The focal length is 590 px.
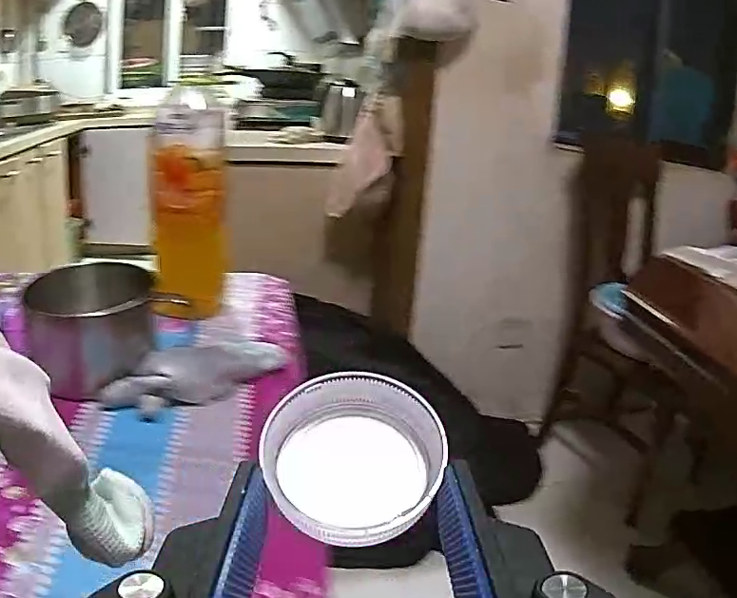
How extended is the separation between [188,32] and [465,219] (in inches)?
103.36

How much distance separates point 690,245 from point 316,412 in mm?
1989

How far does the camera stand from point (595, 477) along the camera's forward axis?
1.59 metres

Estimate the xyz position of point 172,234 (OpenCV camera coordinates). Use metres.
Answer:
(-0.218, -0.074, 0.625)

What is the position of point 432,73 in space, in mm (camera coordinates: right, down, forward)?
(164, -576, 1411)

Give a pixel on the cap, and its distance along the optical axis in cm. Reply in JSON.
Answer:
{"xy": [353, 460], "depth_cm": 13.0}

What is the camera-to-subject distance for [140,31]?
3.18 m

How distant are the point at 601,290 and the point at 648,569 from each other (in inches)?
29.25

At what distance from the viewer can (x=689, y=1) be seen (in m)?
1.57

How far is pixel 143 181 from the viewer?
9.758 feet

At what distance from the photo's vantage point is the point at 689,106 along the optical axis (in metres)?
1.71

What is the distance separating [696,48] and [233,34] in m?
2.65

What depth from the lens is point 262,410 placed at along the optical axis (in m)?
0.51

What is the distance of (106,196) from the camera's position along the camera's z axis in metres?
2.95

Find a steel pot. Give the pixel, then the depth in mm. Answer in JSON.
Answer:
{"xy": [89, 337], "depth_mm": 467}

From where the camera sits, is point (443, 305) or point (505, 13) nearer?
point (505, 13)

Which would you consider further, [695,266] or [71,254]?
[71,254]

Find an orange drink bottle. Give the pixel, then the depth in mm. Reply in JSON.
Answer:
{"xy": [189, 213], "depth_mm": 617}

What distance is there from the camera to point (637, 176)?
1580 mm

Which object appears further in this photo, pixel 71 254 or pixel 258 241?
pixel 71 254
